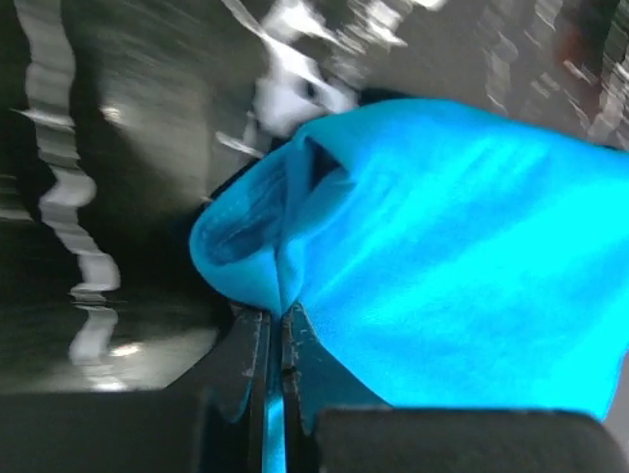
In this picture, how far from the camera is pixel (240, 249) in centimeters?
It's about 13.2 centimetres away.
What is the direct line distance between pixel (261, 143) and pixel (285, 214) in centimeters?
Estimated: 2.0 centimetres.
Report the point-to-point distance between pixel (570, 378) and pixel (413, 179). (in centimeters)
Around 16.1 centimetres.
What's nearer the camera in this picture, pixel (413, 179) or pixel (261, 143)?
Pixel (261, 143) is nearer.
Tell me how far into the scene pixel (96, 287) sits, measured from the camera. (in centimeters)
Pixel (96, 287) sits about 12.2 centimetres away.
Between pixel (570, 378) and pixel (285, 214), which is nearer the lens?
Should be pixel (285, 214).
